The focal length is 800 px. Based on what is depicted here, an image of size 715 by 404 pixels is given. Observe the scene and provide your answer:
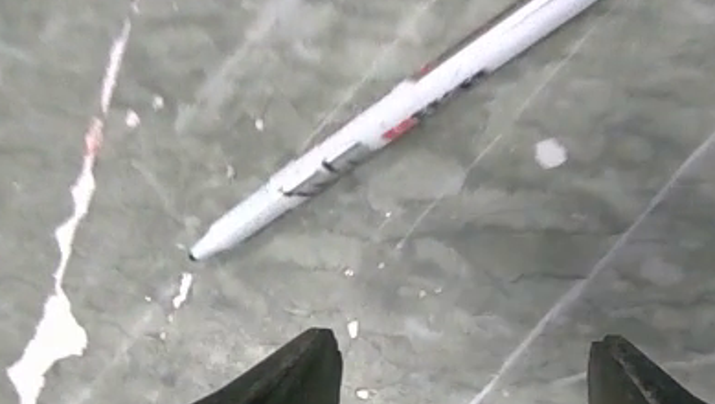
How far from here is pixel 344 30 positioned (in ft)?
0.682

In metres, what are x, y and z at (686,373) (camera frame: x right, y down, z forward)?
(0.081, 0.042, 0.185)

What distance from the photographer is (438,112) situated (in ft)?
0.662

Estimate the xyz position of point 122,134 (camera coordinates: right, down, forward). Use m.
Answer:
(-0.061, -0.017, 0.228)

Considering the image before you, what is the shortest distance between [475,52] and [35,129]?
124 mm

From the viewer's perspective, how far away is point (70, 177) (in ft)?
0.766

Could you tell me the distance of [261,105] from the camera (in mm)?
216

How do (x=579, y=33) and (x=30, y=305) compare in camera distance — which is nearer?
(x=579, y=33)

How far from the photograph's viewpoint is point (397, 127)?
7.79 inches

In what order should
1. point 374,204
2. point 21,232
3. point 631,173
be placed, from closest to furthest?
point 631,173
point 374,204
point 21,232

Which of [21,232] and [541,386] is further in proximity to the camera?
[21,232]

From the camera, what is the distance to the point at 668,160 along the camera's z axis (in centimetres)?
18.5

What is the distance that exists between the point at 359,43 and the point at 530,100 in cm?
4.6

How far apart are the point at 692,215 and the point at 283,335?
0.110 meters

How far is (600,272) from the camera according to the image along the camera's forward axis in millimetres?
191

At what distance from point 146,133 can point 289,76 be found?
0.043m

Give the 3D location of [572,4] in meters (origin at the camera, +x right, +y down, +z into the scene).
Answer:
(0.050, -0.046, 0.183)

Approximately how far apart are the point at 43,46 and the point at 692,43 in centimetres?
17.0

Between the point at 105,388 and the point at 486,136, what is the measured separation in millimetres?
128

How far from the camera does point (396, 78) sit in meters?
0.204

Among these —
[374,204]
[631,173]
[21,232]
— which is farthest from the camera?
[21,232]

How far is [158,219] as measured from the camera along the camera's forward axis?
226 mm
